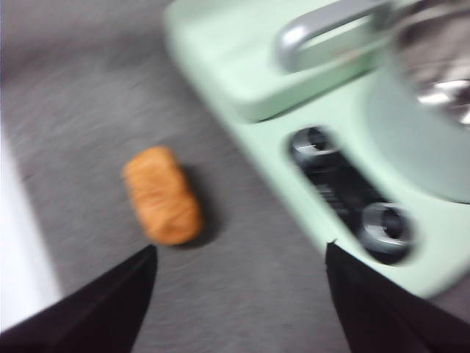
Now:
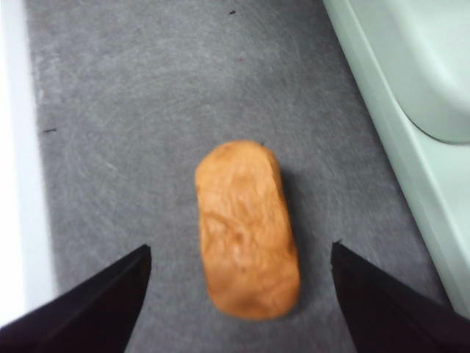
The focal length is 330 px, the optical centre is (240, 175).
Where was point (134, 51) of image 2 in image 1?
[75, 119]
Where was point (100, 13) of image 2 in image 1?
[48, 102]
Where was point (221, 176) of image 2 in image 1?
[140, 166]
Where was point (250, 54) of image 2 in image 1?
[150, 105]
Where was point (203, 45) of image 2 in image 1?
[119, 106]
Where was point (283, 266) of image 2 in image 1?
[184, 202]
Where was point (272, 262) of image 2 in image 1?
[176, 201]
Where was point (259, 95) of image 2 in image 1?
[160, 127]
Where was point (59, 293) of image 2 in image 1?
[54, 267]
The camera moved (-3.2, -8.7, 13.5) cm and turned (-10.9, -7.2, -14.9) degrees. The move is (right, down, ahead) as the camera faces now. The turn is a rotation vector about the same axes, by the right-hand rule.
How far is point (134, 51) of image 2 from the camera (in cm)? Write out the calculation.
Match in image 1: (75, 119)
Lens distortion: small
Corrected for the turn = (75, 119) rotated by (10.9, 7.2, 14.9) degrees = (143, 20)
Disparity in y = 20 - 51 = -31 px
Pixels from centre = 20 - 175 = -155 px
Depth = (focal length · move down - pixels from centre · move ahead) / disparity = (330 · (-8.7) - (-155) · 13.5) / (-31) = (-2871 - (-2092.5)) / (-31) = -778.5 / (-31) = 25.1 cm
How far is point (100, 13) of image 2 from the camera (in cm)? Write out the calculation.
Match in image 1: (48, 102)
Lens distortion: small
Corrected for the turn = (48, 102) rotated by (10.9, 7.2, 14.9) degrees = (121, -4)
Disparity in x = 121 - 100 = 21 px
Pixels from centre = 121 - 240 = -119 px
Depth = (focal length · move right - pixels from centre · move ahead) / disparity = (330 · (-3.2) - (-119) · 13.5) / 21 = (-1056 - (-1606.5)) / 21 = 550.5 / 21 = 26.2 cm
